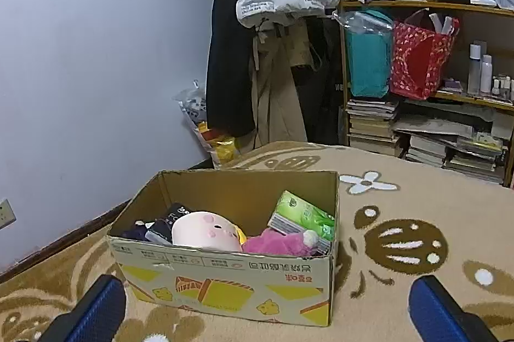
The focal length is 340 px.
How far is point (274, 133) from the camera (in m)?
1.414
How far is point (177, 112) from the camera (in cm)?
142.6
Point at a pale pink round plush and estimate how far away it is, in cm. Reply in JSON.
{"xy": [206, 229], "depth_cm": 34.0}
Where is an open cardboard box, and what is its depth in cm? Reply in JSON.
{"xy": [229, 287], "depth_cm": 33.3}
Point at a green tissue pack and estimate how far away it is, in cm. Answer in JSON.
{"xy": [301, 214], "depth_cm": 38.1}
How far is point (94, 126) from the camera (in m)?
1.164
